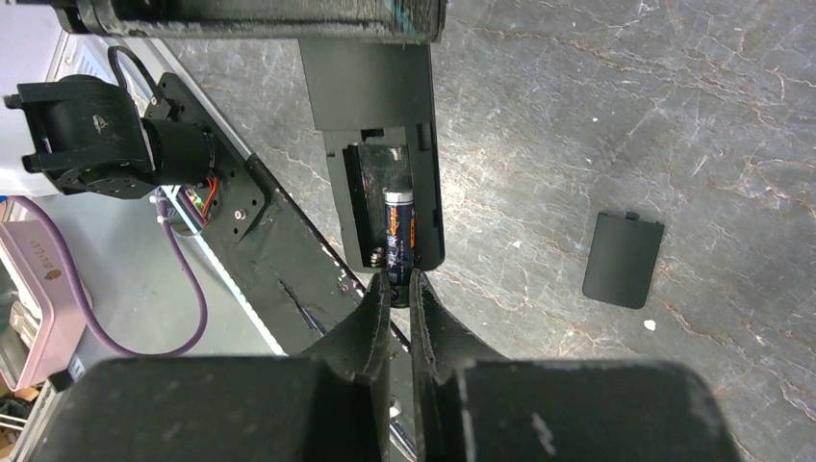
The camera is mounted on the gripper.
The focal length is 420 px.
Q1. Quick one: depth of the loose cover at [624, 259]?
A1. The depth of the loose cover at [624, 259] is 26.3 centimetres.

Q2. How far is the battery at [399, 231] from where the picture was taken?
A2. From the lens, the battery at [399, 231] is about 14.1 centimetres away.

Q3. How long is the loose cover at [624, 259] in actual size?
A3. The object referred to as the loose cover at [624, 259] is roughly 6.0 centimetres long.

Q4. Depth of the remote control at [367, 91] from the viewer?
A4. From the lens, the remote control at [367, 91] is about 12.1 centimetres away.

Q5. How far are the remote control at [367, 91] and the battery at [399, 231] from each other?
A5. The battery at [399, 231] lies at a distance from the remote control at [367, 91] of about 4.6 centimetres.

